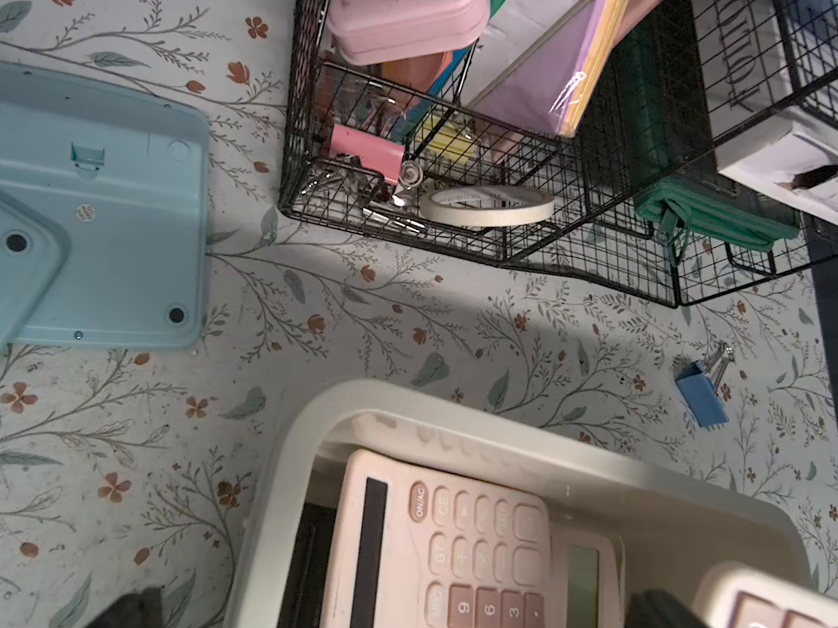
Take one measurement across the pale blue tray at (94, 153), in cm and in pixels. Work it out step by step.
Physical size ≈ 14.4 cm
Edge pixels: (73, 345), (83, 77)
Apparent size = √((83 - 73)² + (345 - 77)²) = 268 px
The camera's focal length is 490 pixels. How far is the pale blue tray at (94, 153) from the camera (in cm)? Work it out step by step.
Depth = focal length · physical size / apparent size = 490 · 14.4 / 268 = 26.3 cm
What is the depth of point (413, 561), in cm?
23.2
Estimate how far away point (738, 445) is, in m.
0.483
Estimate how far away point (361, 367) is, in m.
0.328
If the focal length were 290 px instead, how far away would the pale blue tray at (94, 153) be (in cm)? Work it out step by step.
Depth = focal length · physical size / apparent size = 290 · 14.4 / 268 = 15.6 cm
